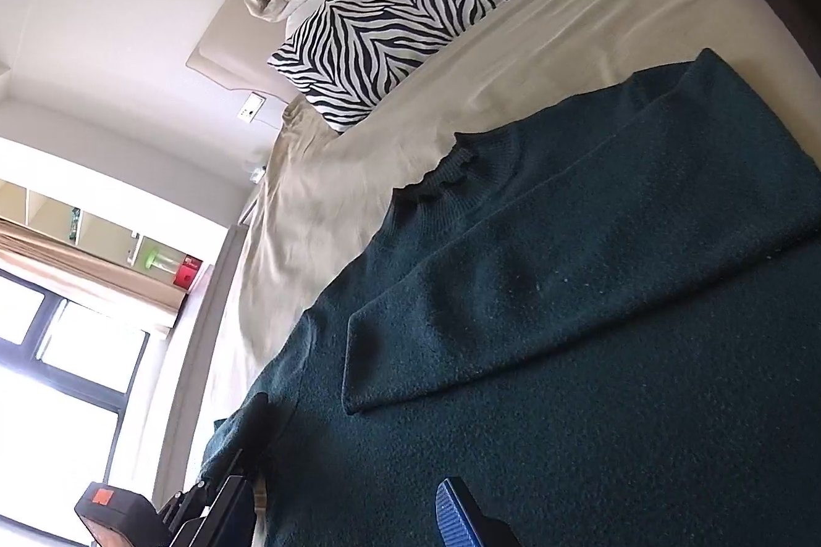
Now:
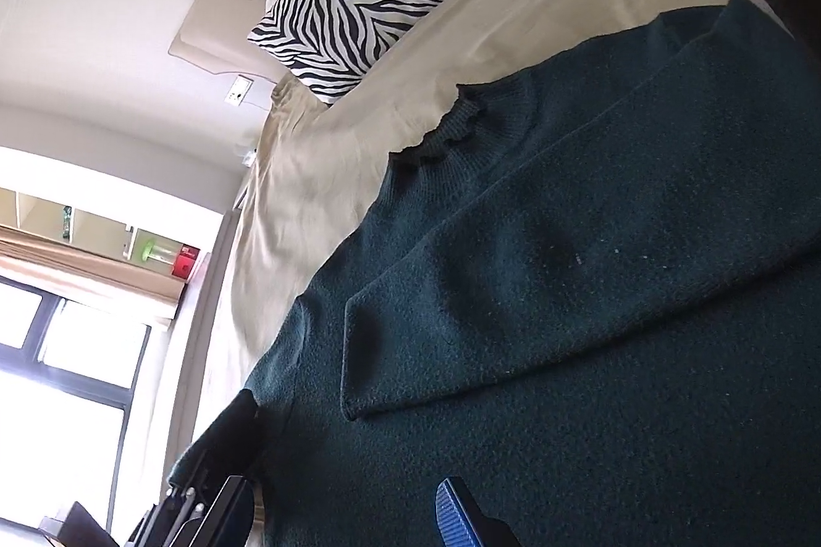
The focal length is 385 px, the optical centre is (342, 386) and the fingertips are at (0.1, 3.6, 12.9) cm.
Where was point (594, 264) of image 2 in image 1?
[548, 290]
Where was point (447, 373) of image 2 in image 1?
[430, 374]
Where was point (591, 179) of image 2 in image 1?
[554, 222]
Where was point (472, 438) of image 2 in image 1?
[448, 424]
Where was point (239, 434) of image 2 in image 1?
[254, 429]
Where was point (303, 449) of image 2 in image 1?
[305, 440]
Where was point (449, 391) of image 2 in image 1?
[431, 388]
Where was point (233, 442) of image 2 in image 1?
[250, 436]
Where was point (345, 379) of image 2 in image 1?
[346, 380]
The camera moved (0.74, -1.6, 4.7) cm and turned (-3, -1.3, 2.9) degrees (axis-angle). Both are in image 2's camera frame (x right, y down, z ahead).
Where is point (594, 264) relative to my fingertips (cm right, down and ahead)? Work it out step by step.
Match in image 1: (548, 290)
Lens distortion: too large to triangulate
Estimated depth ≈ 13.1 cm
Right of the camera ≈ 10.6 cm
Down from the camera ≈ -5.1 cm
Offset = (right, down, depth) - fingertips = (10.6, -5.1, 13.1) - (0.1, 3.6, 12.9) = (10.5, -8.7, 0.2) cm
Would closing now pinch that exact spot? no
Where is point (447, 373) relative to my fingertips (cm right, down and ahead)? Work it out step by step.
Match in image 1: (430, 374)
Lens distortion: small
Without the rotation = (430, 374) rotated by (3, 1.3, -2.9) degrees = (438, 349)
Parallax in y = 349 - 373 = -24 px
Pixels from centre = 349 - 386 = -37 px
Depth = (focal length * move down - pixels from centre * move ahead) / parallax = (385 * (-1.6) - (-37) * 4.7) / (-24) = (-616 - (-173.9)) / (-24) = -442.1 / (-24) = 18.4 cm
Right of the camera = (x - centre x) * depth / focal length = (447 - 342) * 18.4 / 385 = 5.0 cm
Down from the camera = (y - centre y) * depth / focal length = (373 - 386) * 18.4 / 385 = -0.6 cm
Offset = (right, down, depth) - fingertips = (5.0, -0.6, 18.4) - (0.1, 3.6, 12.9) = (4.9, -4.2, 5.5) cm
Would closing now pinch that exact spot? no
